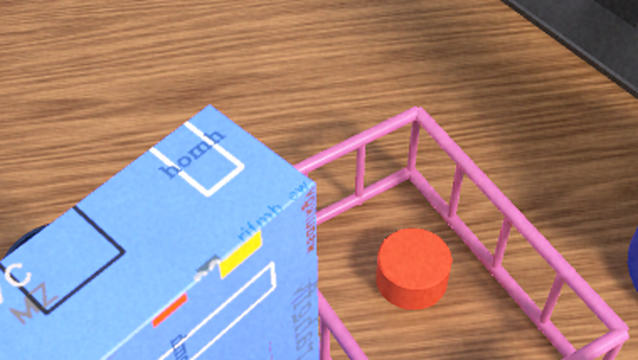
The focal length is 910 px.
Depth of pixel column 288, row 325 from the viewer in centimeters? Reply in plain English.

It's 40.9 centimetres away.

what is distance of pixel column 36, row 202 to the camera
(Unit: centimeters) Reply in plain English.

I'd estimate 71.9 centimetres.

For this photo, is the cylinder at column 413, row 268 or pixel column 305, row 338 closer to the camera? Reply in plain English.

Pixel column 305, row 338 is closest.

